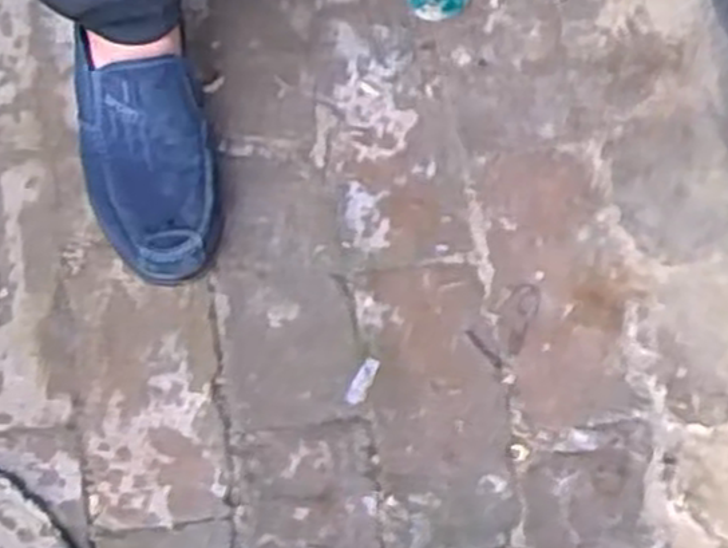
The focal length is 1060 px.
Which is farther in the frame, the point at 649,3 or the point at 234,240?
the point at 649,3

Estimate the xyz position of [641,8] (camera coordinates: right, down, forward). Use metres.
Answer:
(0.241, -0.229, 0.936)

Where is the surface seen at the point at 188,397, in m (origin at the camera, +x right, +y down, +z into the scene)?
(-0.137, 0.096, 0.822)

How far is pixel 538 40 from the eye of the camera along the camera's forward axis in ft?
3.033

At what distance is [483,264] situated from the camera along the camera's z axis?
2.843 ft

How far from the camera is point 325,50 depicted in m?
0.910

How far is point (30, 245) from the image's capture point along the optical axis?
2.766ft

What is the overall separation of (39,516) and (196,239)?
0.785 ft

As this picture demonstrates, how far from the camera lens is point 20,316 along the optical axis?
0.828 m

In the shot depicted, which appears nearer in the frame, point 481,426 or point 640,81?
point 481,426

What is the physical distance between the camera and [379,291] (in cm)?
85.4

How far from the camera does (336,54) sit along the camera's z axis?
908mm

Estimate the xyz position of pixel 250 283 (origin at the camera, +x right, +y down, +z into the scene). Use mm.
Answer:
(-90, 8, 846)

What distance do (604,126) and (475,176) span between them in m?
0.118

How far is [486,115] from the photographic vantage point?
89.8 cm

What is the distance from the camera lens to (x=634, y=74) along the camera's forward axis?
0.915m

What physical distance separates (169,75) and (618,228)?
38.1 centimetres

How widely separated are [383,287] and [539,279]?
0.127 metres

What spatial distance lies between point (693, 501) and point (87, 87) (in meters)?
0.566

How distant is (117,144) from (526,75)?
348mm

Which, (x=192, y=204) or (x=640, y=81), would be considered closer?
(x=192, y=204)
